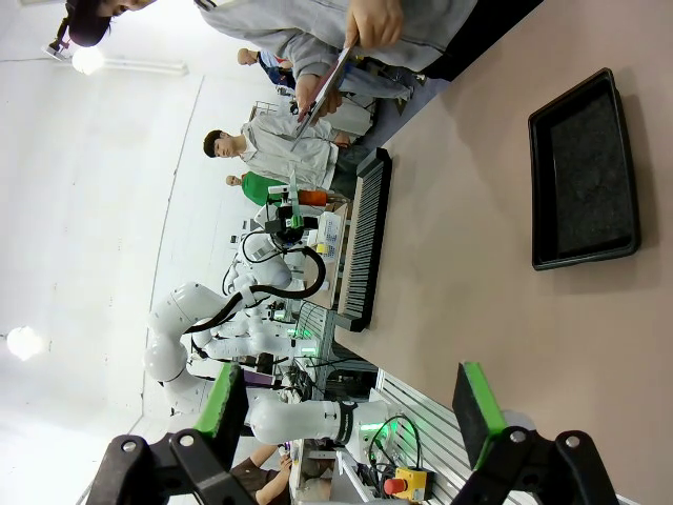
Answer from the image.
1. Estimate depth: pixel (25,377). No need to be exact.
4.2 m.
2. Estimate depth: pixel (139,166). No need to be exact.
5.0 m.
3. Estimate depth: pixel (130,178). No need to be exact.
5.0 m.
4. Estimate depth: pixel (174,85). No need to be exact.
5.3 m.
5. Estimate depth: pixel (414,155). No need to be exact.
0.8 m.
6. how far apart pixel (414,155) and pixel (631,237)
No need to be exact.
0.6 m.
